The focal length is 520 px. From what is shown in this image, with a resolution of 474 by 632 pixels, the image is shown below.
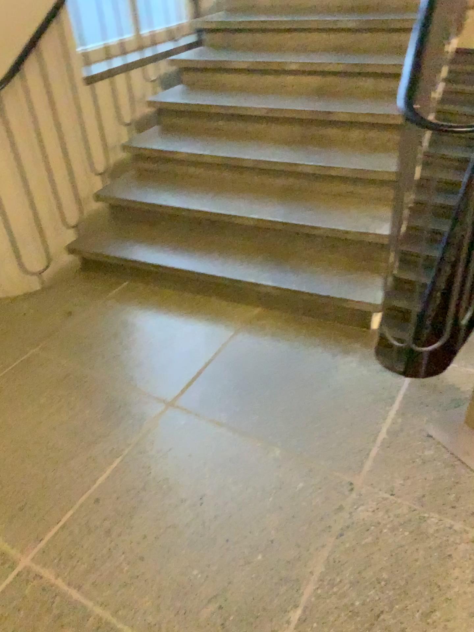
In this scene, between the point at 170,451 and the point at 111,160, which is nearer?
the point at 170,451

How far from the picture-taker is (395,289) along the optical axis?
2.06m

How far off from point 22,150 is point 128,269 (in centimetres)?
81

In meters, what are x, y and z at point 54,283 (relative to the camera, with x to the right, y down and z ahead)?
(-0.94, -0.13, 2.70)

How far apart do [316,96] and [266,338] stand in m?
1.53

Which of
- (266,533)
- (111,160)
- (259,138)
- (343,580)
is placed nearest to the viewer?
(343,580)

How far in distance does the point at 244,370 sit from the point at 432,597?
993 mm

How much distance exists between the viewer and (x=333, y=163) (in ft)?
8.65

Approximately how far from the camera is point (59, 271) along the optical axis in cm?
281

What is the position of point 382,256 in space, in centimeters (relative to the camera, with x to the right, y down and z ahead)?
(65, -23, 231)

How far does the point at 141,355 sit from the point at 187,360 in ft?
0.67

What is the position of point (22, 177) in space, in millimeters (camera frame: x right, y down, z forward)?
(-1097, -675, 2674)

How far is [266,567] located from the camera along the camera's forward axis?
139cm

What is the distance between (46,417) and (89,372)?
0.25 meters

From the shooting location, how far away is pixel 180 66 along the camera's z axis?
11.3ft

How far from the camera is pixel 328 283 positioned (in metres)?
2.26

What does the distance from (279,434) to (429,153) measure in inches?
44.0

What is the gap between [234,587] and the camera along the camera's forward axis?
1.36 meters

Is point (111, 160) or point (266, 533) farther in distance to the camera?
point (111, 160)

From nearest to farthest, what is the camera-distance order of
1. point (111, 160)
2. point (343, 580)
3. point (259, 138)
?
point (343, 580) → point (259, 138) → point (111, 160)

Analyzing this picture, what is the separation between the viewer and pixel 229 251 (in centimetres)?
250

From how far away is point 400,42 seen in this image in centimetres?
279

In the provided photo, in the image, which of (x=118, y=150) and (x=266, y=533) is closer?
(x=266, y=533)
